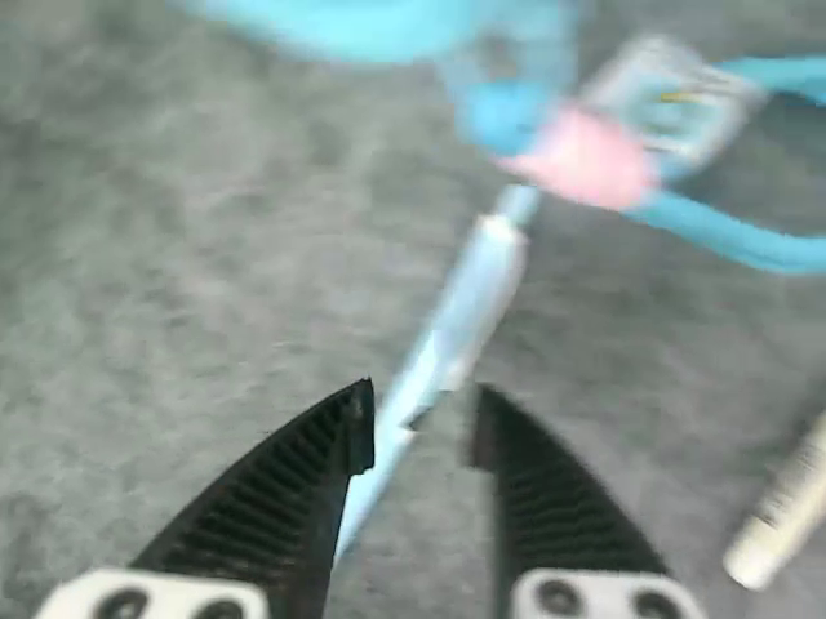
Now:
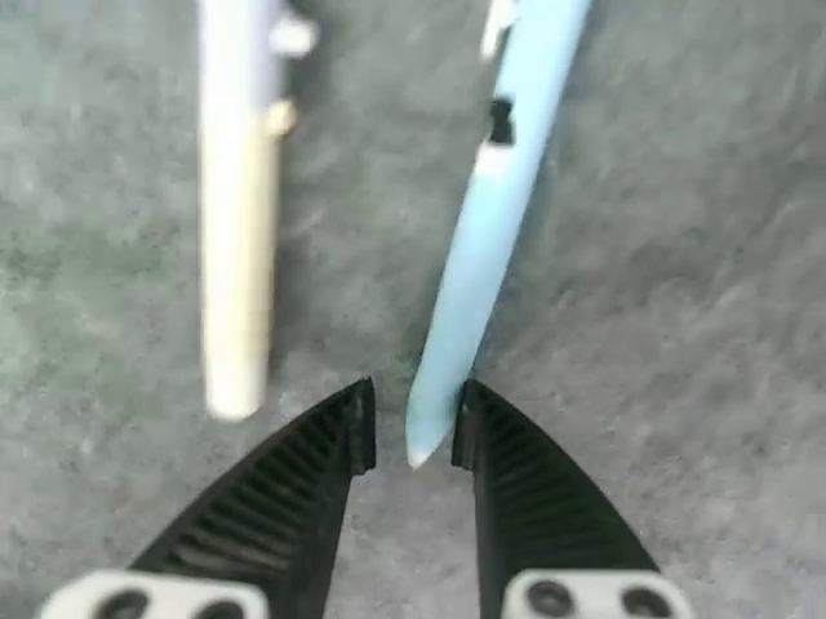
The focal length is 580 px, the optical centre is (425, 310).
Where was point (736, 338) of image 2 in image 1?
out of view
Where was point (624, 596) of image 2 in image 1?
on the gripper
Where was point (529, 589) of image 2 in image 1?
on the gripper
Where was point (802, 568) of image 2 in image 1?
out of view
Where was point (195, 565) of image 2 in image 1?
on the gripper
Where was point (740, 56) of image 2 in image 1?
out of view
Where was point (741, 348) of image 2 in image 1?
out of view
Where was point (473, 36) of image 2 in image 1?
out of view
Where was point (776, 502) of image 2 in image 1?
out of view
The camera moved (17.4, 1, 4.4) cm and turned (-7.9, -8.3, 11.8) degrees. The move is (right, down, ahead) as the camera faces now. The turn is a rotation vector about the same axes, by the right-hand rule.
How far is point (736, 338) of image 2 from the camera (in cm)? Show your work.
Match in image 1: out of view, so can't triangulate
Depth by eye ≈ 12.5 cm
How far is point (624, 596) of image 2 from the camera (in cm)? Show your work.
Match in image 1: it moves with the camera, so can't triangulate
Depth by eye ≈ 7.3 cm
